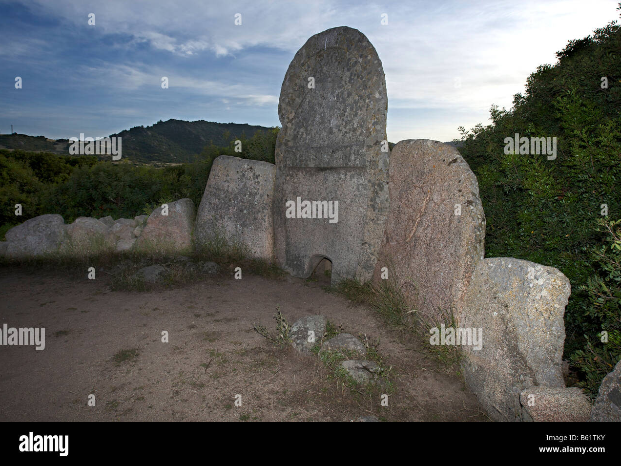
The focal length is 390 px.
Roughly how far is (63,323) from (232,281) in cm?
246

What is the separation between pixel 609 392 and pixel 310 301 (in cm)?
400

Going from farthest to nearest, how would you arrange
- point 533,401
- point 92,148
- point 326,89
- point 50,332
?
1. point 92,148
2. point 326,89
3. point 50,332
4. point 533,401

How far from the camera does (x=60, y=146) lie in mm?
23809

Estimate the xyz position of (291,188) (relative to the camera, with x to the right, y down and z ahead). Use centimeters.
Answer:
(-33, -77, 663)

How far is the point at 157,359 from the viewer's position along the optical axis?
4202 millimetres

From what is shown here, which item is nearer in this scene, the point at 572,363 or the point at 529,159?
the point at 572,363

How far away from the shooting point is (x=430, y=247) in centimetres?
456

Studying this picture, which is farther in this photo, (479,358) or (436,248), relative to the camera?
(436,248)

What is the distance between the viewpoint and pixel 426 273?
4.58 meters

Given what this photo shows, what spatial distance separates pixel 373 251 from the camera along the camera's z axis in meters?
5.71

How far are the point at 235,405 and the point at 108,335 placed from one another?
7.29 ft

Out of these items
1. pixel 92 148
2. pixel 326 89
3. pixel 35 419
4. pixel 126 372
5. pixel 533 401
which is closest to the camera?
pixel 533 401

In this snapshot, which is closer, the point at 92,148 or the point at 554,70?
the point at 554,70

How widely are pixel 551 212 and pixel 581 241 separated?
1.36ft

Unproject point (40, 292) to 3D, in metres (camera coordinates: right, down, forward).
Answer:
(-4.29, 0.94, 6.16)

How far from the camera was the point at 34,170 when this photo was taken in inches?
435

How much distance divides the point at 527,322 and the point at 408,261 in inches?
74.3

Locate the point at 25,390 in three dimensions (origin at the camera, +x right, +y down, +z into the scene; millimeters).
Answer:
(-2693, 1481, 3659)

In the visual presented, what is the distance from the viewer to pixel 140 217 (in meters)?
8.12

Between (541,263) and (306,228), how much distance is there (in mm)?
3509

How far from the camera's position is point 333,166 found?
6.04 metres

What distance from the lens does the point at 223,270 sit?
6908 millimetres
